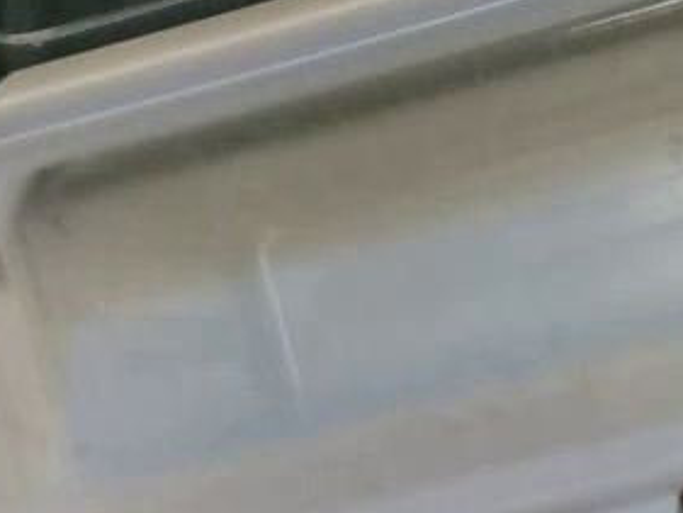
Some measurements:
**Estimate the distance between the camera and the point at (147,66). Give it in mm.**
414 millimeters.

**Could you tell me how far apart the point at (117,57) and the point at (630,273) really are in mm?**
153 millimeters.

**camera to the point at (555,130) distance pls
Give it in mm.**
415 millimeters.

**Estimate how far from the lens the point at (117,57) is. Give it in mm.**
415 millimeters.

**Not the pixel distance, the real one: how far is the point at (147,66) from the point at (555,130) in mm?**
115 millimeters.

